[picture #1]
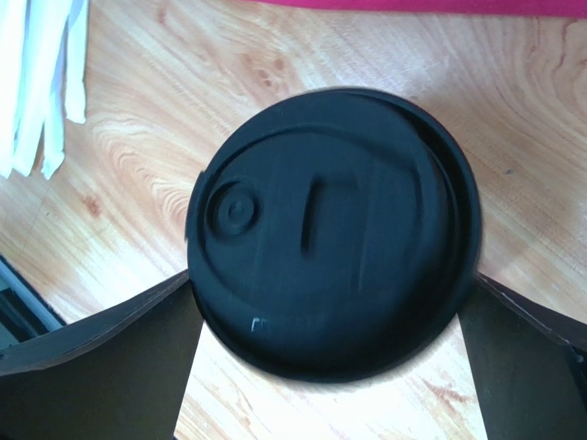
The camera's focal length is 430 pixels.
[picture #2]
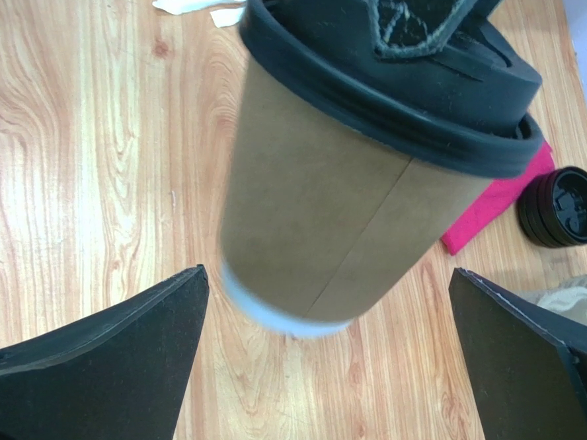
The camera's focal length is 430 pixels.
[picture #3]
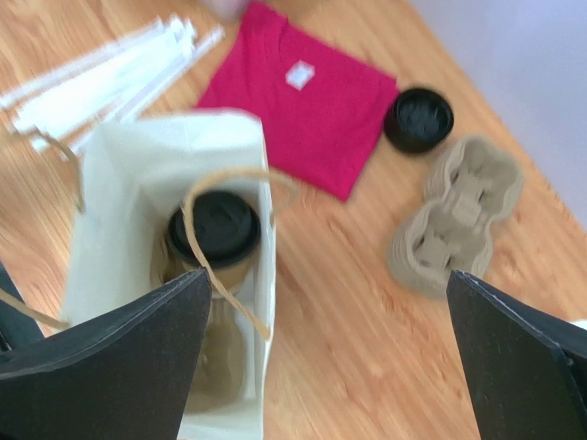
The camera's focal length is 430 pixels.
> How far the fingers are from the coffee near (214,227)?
Roughly 265 mm.
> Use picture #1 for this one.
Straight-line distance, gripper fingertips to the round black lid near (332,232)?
Approximately 41 mm.
